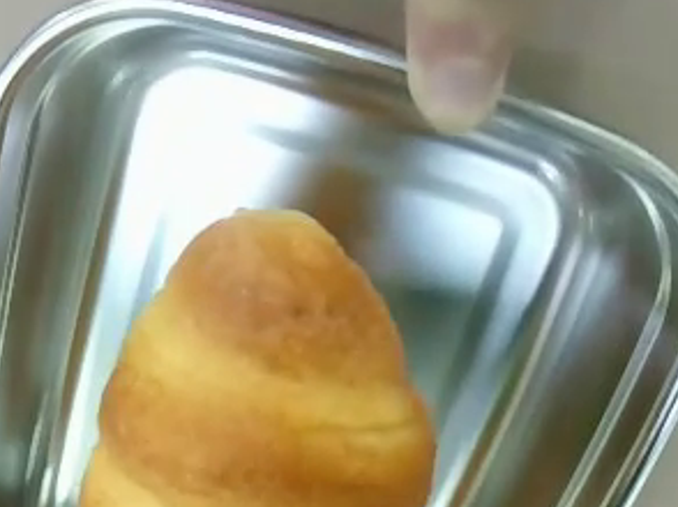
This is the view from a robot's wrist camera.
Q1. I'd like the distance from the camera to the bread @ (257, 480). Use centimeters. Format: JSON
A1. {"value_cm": 9}

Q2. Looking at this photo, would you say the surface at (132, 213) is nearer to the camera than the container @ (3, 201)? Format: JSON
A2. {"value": false}

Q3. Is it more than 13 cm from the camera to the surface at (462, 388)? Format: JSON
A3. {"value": true}

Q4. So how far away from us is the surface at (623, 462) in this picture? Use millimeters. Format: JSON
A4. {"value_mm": 147}

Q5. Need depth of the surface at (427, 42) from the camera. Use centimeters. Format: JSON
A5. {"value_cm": 11}

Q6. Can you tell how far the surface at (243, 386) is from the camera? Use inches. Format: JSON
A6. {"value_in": 4}

